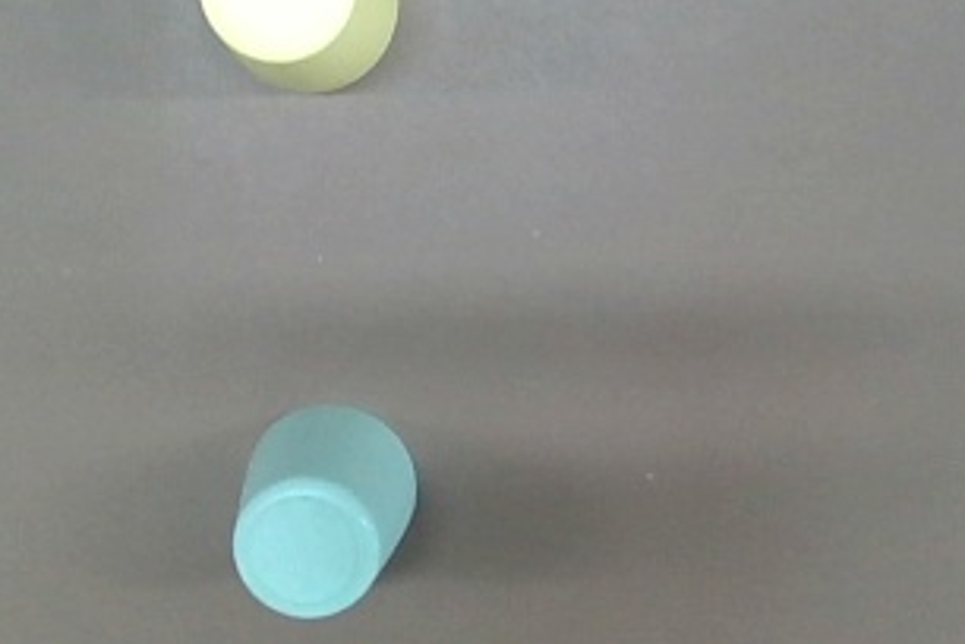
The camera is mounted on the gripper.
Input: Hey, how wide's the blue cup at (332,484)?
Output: It's about 6.5 centimeters across.
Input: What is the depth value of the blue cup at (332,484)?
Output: Estimated at 46.4 centimeters.
